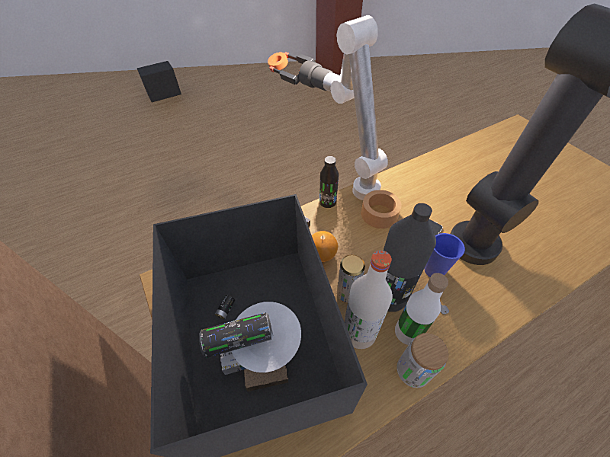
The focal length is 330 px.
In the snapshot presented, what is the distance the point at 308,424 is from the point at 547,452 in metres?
1.293

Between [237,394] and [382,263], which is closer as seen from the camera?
[382,263]

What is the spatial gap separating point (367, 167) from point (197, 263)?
0.511m

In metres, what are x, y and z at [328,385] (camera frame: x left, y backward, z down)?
(-0.048, -0.670, 0.322)

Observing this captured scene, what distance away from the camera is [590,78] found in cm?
49.0

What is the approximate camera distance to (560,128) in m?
0.564

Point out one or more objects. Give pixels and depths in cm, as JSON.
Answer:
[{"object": "bottle", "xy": [421, 309], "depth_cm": 60.9}, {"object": "jar", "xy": [422, 360], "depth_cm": 57.4}]

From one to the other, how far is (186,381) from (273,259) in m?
0.350

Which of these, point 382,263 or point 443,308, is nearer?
point 382,263

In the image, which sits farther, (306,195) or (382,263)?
(306,195)

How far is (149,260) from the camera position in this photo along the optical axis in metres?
1.899

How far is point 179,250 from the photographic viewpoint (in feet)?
2.435

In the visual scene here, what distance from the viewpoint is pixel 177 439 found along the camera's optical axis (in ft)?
1.688

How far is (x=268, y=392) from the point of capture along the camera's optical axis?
2.178 feet

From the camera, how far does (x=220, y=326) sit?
2.041 feet

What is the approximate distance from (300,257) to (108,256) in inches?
61.29

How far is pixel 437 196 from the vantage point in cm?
100.4

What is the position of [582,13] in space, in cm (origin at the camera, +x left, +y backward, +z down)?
(-41.2, -48.7, -32.0)
